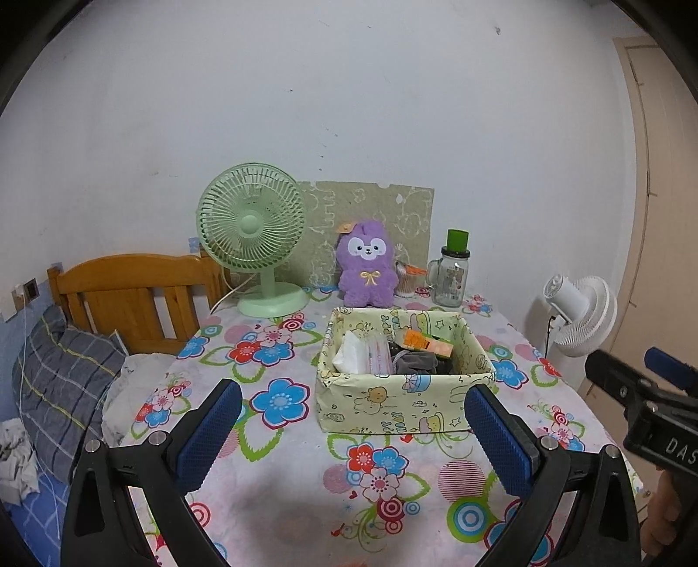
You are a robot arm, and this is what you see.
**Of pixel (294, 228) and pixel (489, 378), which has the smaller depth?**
Pixel (489, 378).

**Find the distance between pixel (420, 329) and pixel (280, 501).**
About 11.8 inches apart.

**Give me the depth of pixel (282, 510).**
Roughly 7.9 inches from the viewpoint.

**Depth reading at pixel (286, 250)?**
I'd say 19.7 inches.

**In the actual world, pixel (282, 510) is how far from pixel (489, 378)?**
They're about 10.0 inches apart.

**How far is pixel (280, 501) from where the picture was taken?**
I'd say 8.3 inches.

